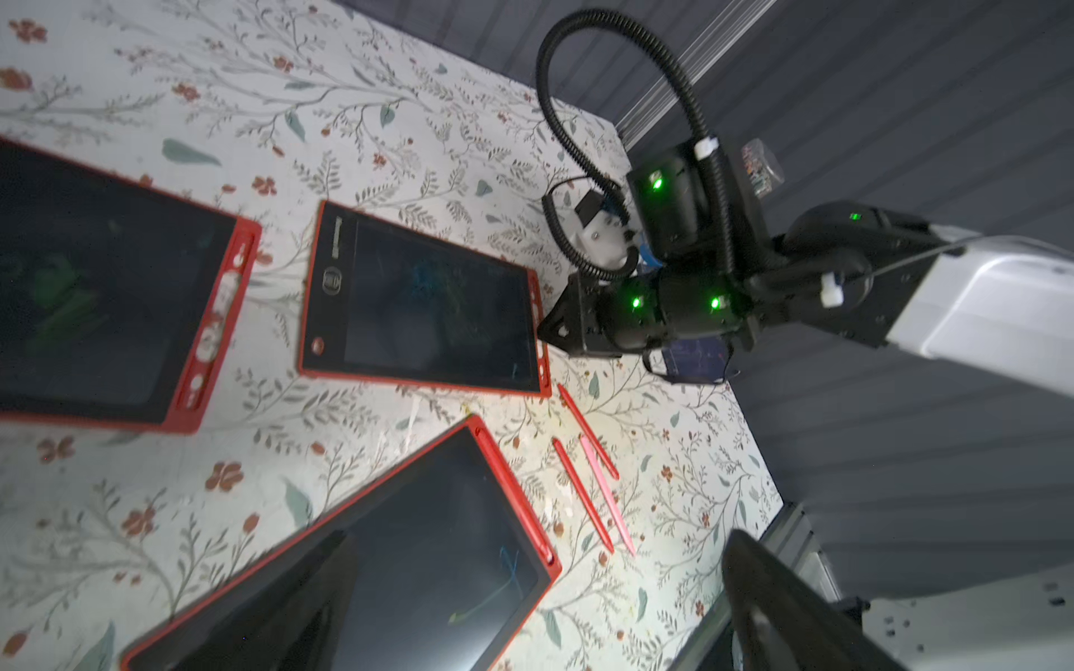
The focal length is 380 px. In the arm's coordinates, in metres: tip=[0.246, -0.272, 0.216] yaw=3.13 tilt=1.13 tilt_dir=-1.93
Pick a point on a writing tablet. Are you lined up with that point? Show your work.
Writing tablet: pixel (445, 581)
Going straight down, the gripper lands at: (348, 568)
Error right in the picture ~ 0.065 m
Error up in the picture ~ -0.006 m
Picture right, in the arm's axes = (cos(yaw), sin(yaw)) = (cos(3.13), sin(3.13)) = (-1.000, 0.012)
Picture up, in the arm's axes = (-sin(yaw), cos(yaw)) = (-0.012, -1.000)
Move = error right * picture right + error up * picture up = 0.065 * (-1.000, 0.012) + (-0.006) * (-0.012, -1.000) = (-0.065, 0.007) m
New position = tip + move = (0.246, -0.272) + (-0.065, 0.007) = (0.181, -0.265) m
Distance to move = sqrt((-0.065)**2 + 0.007**2) = 0.065 m
Lined up (within 0.02 m)? 0.065 >= 0.02, so no
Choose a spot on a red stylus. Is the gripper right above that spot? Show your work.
Red stylus: pixel (572, 473)
Going straight down, the gripper lands at: (348, 568)
Error right in the picture ~ 0.183 m
Error up in the picture ~ 0.076 m
Picture right, in the arm's axes = (cos(yaw), sin(yaw)) = (cos(3.13), sin(3.13)) = (-1.000, 0.012)
Picture up, in the arm's axes = (-sin(yaw), cos(yaw)) = (-0.012, -1.000)
Move = error right * picture right + error up * picture up = 0.183 * (-1.000, 0.012) + 0.076 * (-0.012, -1.000) = (-0.184, -0.074) m
New position = tip + move = (0.246, -0.272) + (-0.184, -0.074) = (0.062, -0.346) m
Distance to move = sqrt((-0.184)**2 + (-0.074)**2) = 0.198 m
Lined up (within 0.02 m)? 0.198 >= 0.02, so no
